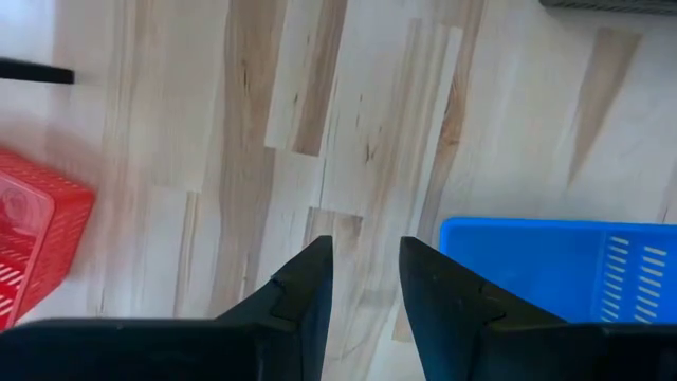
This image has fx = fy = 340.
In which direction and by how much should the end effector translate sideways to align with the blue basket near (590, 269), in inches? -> right: 7.4 in
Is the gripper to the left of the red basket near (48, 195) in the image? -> no
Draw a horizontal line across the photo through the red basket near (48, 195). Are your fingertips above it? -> no
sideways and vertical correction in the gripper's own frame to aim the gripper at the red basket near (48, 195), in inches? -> left: 8.3 in; down: 1.0 in
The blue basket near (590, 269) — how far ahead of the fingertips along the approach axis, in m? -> 0.138 m
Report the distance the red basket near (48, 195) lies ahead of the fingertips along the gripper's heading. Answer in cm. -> 12.0 cm
